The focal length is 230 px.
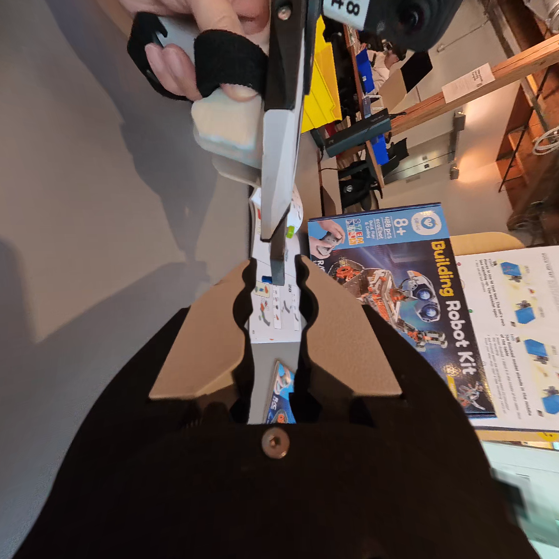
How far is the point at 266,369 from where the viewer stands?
0.282m

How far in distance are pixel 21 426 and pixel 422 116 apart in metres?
4.028

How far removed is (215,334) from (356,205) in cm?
478.9

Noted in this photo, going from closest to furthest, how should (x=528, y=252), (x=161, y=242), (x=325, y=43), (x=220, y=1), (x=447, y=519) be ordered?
(x=447, y=519) < (x=220, y=1) < (x=161, y=242) < (x=528, y=252) < (x=325, y=43)

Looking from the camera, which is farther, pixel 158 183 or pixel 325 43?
pixel 325 43

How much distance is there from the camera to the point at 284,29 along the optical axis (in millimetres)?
104

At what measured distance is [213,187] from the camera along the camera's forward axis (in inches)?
10.29

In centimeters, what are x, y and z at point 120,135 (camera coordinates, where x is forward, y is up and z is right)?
(18.3, 11.2, -12.4)

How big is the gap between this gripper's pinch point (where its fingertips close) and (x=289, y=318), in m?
0.206

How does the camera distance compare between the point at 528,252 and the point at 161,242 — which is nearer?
the point at 161,242

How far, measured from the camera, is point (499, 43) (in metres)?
4.520

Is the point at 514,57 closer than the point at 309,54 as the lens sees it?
No

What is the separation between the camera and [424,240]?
0.379 meters

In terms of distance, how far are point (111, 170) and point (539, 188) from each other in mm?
6555

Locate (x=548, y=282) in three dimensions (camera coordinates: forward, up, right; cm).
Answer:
(39.2, -0.5, 45.0)

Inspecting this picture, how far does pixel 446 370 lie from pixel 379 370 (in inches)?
13.61

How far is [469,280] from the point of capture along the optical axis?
1.388 ft

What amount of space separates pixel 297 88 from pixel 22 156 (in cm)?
15.6

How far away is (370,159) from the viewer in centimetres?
216.0

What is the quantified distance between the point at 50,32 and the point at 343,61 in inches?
138.69

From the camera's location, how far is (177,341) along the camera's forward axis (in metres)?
0.079

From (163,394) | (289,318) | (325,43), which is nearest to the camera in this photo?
(163,394)

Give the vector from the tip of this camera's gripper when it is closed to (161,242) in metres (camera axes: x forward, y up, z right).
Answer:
(0.042, 0.017, -0.097)

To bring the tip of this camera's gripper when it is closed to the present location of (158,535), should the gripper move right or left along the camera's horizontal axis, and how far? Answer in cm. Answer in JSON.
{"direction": "left", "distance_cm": 1.8}

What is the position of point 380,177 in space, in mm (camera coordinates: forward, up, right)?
(2514, 1097, 1081)

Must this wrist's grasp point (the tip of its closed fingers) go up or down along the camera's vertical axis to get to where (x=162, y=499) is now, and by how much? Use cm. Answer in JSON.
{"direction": "down", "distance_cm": 5.3}

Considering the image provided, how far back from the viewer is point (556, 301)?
38.3 cm
